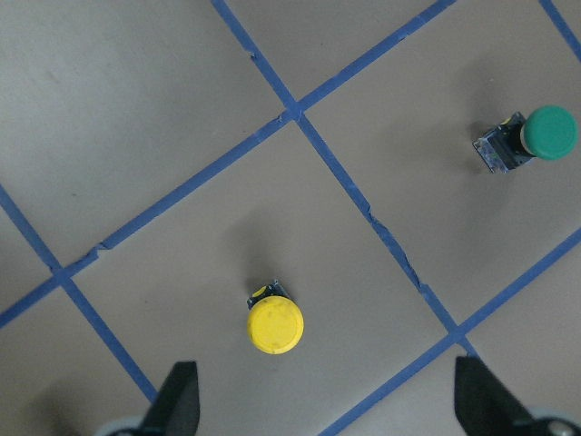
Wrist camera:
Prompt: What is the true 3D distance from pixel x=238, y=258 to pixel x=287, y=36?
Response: 193 millimeters.

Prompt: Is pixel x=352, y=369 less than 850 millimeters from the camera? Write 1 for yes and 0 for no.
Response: 1

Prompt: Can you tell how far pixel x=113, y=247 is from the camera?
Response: 353 millimeters.

